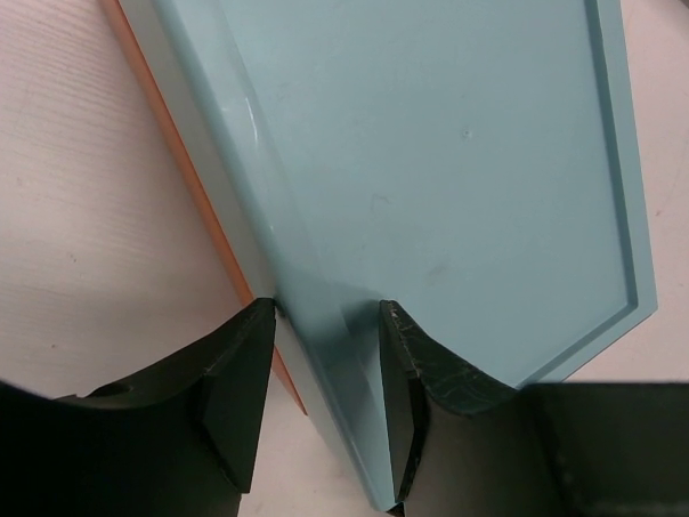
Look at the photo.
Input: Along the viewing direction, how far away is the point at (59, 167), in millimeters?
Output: Its depth is about 225mm.
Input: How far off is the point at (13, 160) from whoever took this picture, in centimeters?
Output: Around 21.7cm.
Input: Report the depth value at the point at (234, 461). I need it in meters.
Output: 0.093m or so.
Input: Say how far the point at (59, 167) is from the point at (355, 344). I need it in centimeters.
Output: It comes to 18.5cm.
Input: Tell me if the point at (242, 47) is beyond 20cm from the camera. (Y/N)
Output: N
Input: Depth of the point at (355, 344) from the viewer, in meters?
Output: Looks like 0.144m.
